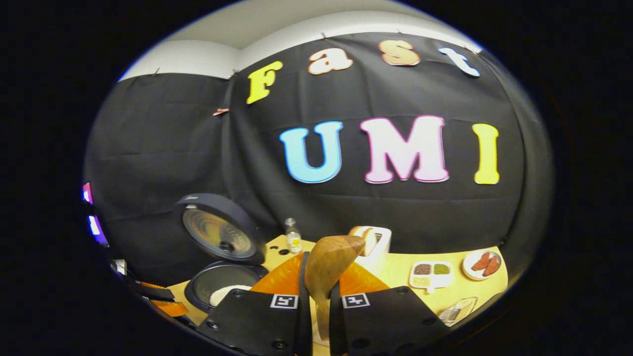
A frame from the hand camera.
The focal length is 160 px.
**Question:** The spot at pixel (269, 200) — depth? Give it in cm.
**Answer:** 87.0 cm

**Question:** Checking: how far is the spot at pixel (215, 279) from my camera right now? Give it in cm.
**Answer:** 31.0 cm

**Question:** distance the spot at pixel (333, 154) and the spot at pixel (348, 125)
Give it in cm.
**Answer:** 16.7 cm

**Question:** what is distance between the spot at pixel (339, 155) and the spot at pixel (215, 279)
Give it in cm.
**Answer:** 72.9 cm

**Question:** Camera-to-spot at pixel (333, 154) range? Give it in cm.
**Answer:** 70.9 cm

